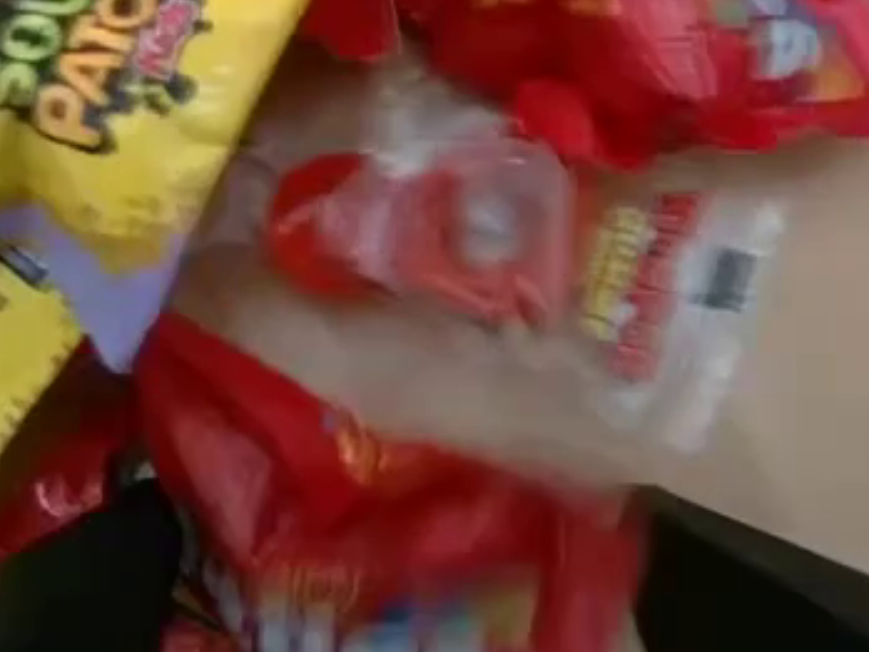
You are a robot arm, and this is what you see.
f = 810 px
How far is the red packet located at [369, 600] from my fingertips?
[A] 3.3 centimetres
[B] 1.8 centimetres
Answer:
B
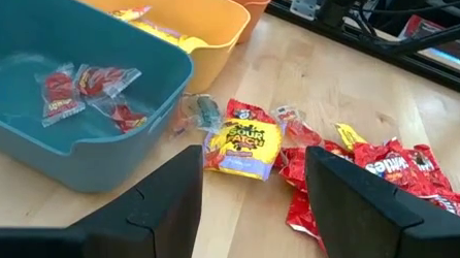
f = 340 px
How far is the yellow packet from my fingertips?
[A] 5.7 centimetres
[B] 21.7 centimetres
[C] 11.1 centimetres
Answer:
B
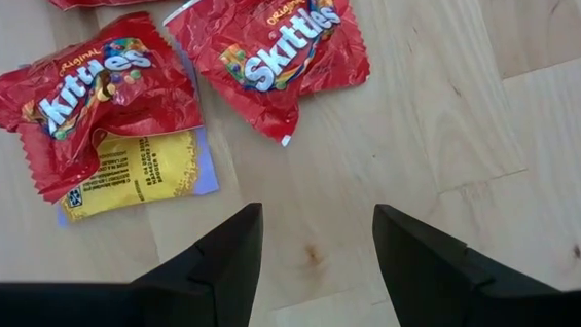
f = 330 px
How far is the yellow packet located at [139, 175] from my fingertips?
[A] 8.8 centimetres
[B] 4.7 centimetres
[C] 2.5 centimetres
Answer:
A
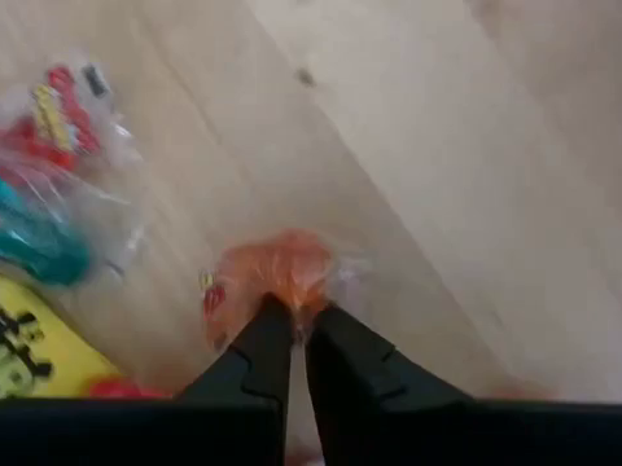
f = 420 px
How far is the small orange wrapped candy from my fingertips?
Answer:
1.4 centimetres
